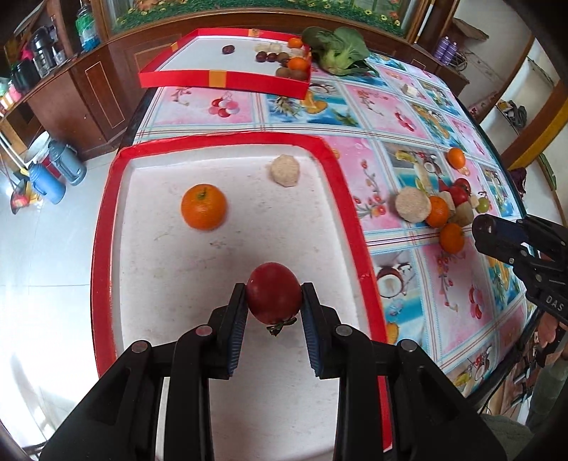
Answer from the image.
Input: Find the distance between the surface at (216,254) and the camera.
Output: 6.6in
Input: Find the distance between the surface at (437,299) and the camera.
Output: 6.9in
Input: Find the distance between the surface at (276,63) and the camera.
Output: 11.9in
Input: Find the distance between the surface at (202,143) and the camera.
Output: 7.2in
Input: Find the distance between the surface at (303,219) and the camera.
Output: 7.5in
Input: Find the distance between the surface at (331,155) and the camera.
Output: 7.6in
